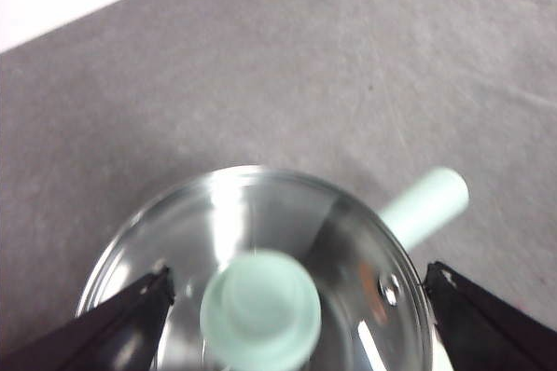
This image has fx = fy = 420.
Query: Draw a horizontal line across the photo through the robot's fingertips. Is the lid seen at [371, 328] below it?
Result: Yes
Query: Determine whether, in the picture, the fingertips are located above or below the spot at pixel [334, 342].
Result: Above
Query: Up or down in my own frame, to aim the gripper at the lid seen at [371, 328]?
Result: Down
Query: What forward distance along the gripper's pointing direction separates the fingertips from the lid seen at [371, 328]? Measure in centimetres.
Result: 6.3 cm
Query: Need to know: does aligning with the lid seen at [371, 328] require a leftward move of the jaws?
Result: No
